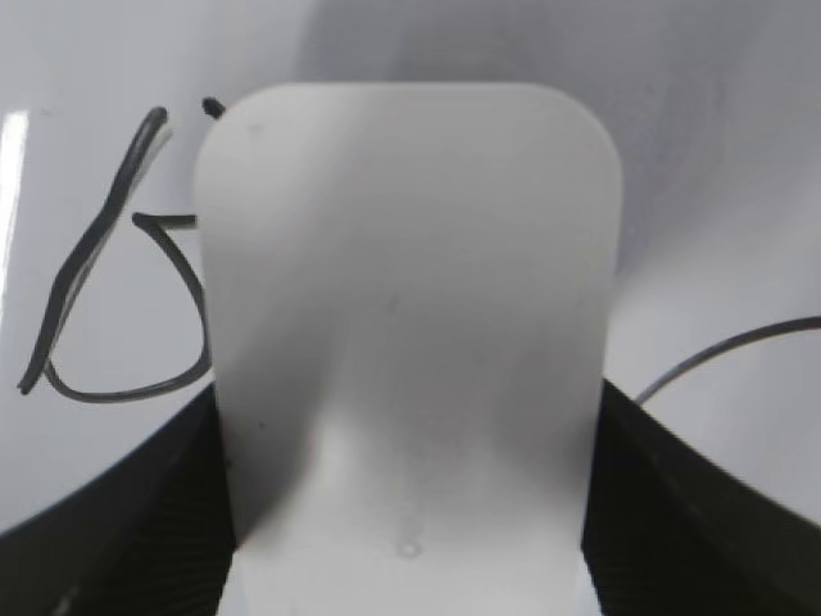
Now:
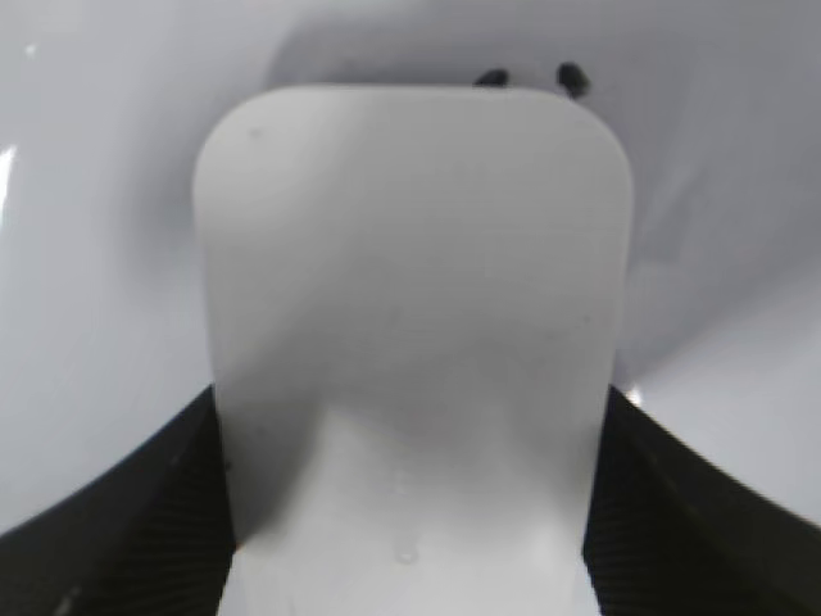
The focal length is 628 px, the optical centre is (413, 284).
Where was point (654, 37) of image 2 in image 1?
[373, 73]
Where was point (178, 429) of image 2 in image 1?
on the gripper
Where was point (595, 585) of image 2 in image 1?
on the gripper
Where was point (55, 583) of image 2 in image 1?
on the gripper
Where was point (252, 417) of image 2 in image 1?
moved
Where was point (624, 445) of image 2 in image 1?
on the gripper
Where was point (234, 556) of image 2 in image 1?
on the gripper
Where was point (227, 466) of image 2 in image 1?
on the gripper
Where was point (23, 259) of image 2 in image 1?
out of view
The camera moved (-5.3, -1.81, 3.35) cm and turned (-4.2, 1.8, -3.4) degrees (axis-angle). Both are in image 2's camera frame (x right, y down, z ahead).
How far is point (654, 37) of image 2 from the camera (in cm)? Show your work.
In image 1: (373, 73)
Lens distortion: small
With the camera's turn undone = (373, 73) rotated by (4.2, -1.8, 3.4) degrees = (366, 17)
Parallax in x = 366 - 654 = -288 px
Pixels from centre = 366 - 413 = -47 px
Depth = (focal length × move right - pixels from centre × move ahead) / parallax = (628 × (-5.3) - (-47) × 3.35) / (-288) = (-3328.4 - (-157.45)) / (-288) = -3170.95 / (-288) = 11.0 cm
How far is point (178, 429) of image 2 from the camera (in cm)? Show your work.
In image 1: it moves with the camera, so can't triangulate
Depth by eye ≈ 9.5 cm
